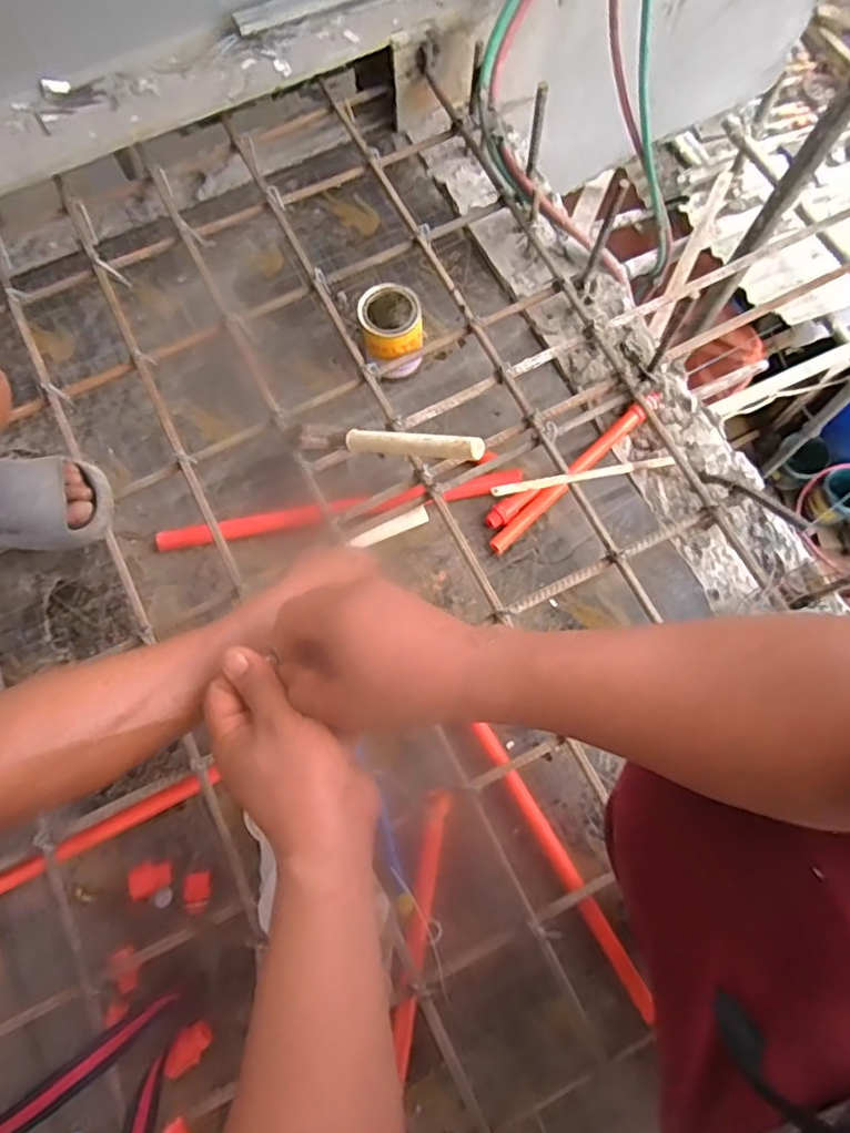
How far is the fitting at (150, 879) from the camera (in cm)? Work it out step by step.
Opposite edges: (127, 881), (172, 881)
True span ≈ 5.3 cm
Span in the image = 172 - 127 = 45 px
Focal length ≈ 650 px
Distance from the camera = focal length · true span / span in the image = 650 · 5.3 / 45 = 76.6 cm
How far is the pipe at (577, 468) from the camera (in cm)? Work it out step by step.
Opposite edges: (489, 546), (639, 404)
True span ≈ 28.8 cm
Span in the image = √((639 - 489)² + (546 - 404)²) = 207 px
Distance from the camera = focal length · true span / span in the image = 650 · 28.8 / 207 = 90.4 cm
